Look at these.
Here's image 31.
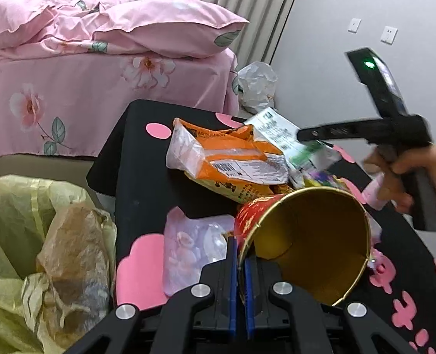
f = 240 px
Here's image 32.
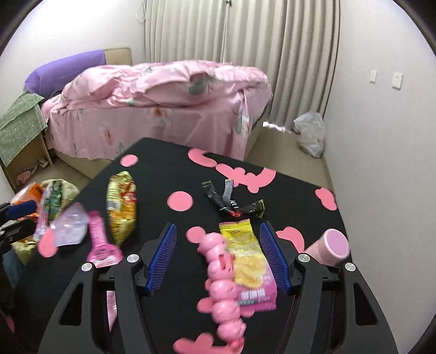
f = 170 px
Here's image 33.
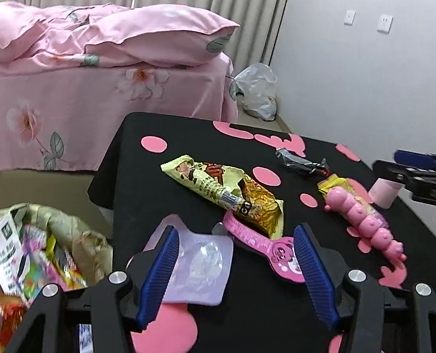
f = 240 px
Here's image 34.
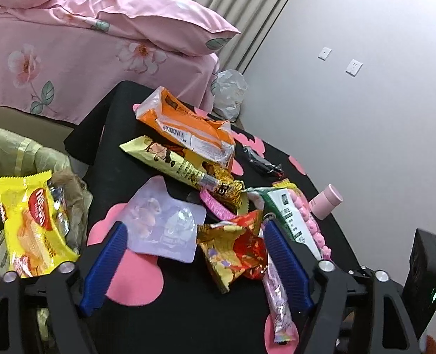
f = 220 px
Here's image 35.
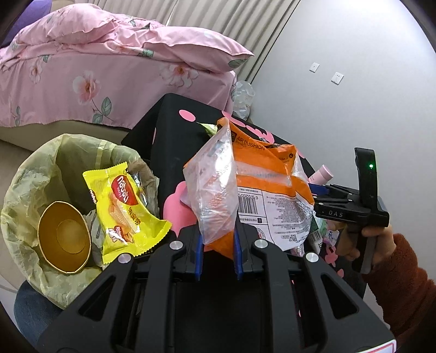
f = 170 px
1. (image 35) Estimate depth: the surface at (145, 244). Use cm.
13.6 centimeters.
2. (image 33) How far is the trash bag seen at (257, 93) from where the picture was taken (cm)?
176.4 centimeters.
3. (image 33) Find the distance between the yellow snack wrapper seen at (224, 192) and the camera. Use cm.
24.4 centimeters.
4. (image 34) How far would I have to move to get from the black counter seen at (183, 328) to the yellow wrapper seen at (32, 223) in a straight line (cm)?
14.4 centimeters.
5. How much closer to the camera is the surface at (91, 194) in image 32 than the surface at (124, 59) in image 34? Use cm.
14.1 centimeters.
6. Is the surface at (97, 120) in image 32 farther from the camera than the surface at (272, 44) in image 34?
No.
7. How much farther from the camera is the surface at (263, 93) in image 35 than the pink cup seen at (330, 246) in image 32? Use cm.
157.9 centimeters.
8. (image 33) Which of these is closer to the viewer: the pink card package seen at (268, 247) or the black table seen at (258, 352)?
The black table.
